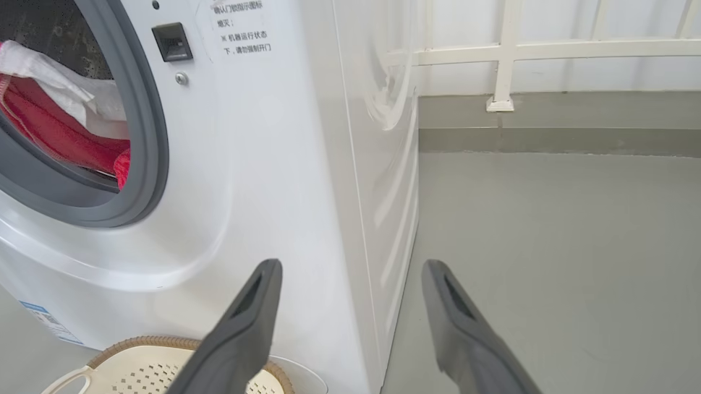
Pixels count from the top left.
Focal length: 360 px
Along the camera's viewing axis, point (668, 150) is 0.91m out.
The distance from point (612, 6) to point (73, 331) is 1.47m.
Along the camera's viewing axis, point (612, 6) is 1.02m out.
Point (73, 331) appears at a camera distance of 0.55m.
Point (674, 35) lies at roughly 0.96m from the camera.
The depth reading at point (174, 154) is 0.29m.
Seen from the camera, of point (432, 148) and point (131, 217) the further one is point (432, 148).
